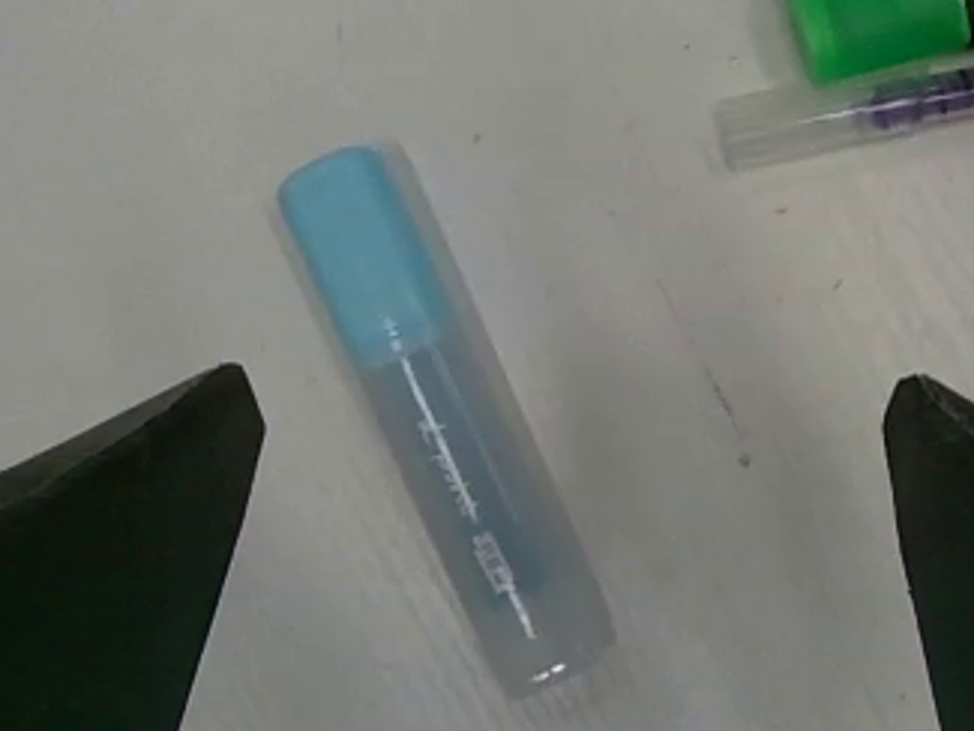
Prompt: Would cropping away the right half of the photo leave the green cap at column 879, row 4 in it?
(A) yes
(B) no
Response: B

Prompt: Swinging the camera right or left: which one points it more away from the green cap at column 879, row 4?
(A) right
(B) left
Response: B

